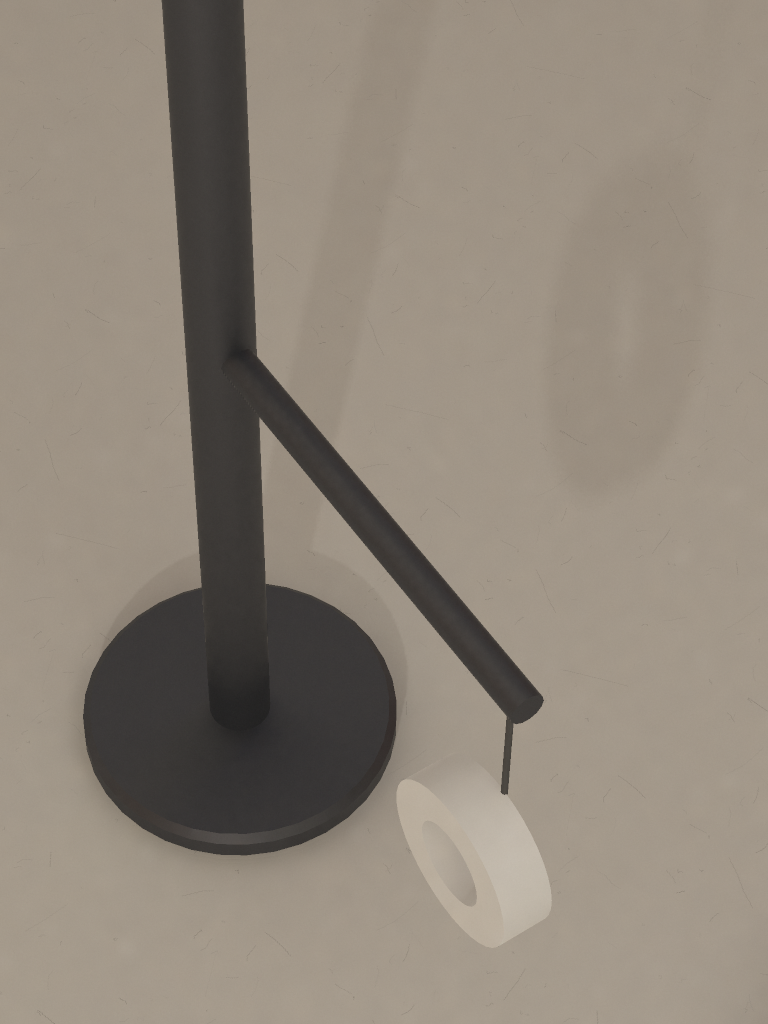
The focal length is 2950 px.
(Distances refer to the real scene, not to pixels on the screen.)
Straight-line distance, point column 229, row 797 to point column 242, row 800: 0.5 cm.
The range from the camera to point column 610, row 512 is 124.5 cm.
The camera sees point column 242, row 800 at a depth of 114.1 cm.
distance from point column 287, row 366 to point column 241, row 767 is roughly 21.7 cm
